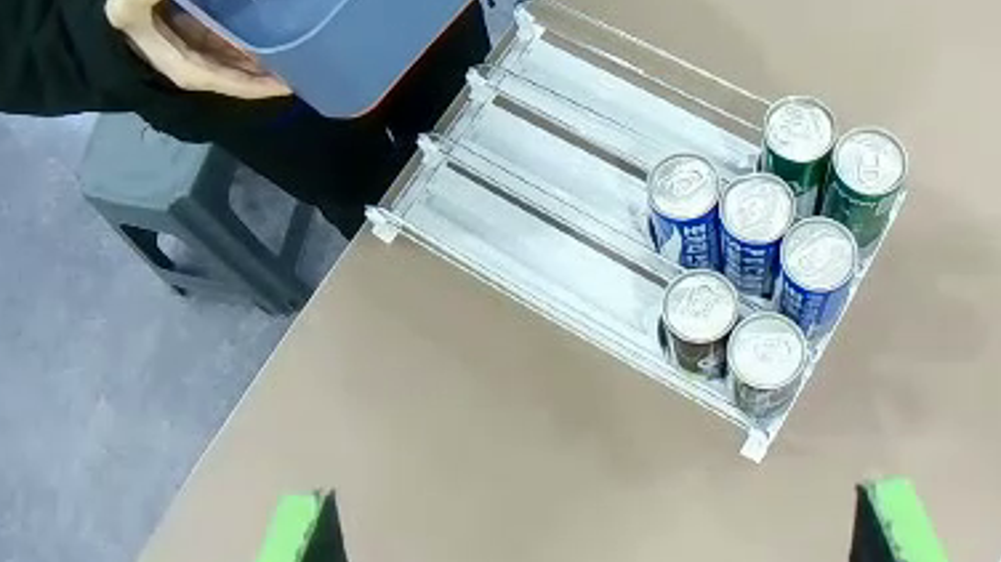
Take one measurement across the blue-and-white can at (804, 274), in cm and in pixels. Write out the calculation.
True size ≈ 4.8 cm
Edge pixels: (780, 269), (850, 285)
Apparent size = sqrt((850 - 780)^2 + (285 - 269)^2) = 72 px
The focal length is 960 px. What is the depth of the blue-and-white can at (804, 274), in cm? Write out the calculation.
Distance from the camera = focal length * true size / apparent size = 960 * 4.8 / 72 = 64.0 cm
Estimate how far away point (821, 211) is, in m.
0.708
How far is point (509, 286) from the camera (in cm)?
77.9
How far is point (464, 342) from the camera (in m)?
0.769
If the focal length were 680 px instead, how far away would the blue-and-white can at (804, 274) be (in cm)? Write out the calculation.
Distance from the camera = focal length * true size / apparent size = 680 * 4.8 / 72 = 45.3 cm
